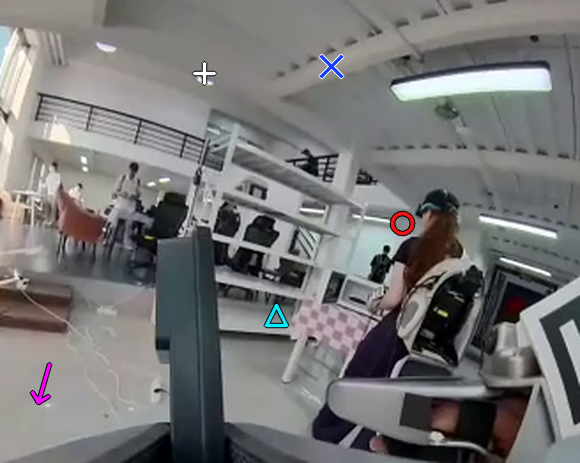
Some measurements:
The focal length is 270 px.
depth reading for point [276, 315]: 3.27 metres.
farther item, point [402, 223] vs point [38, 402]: Point [402, 223].
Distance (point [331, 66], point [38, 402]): 3.24 metres.
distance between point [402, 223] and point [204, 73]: 4.81 metres.
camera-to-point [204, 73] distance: 2.55 metres.
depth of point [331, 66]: 2.41 metres.
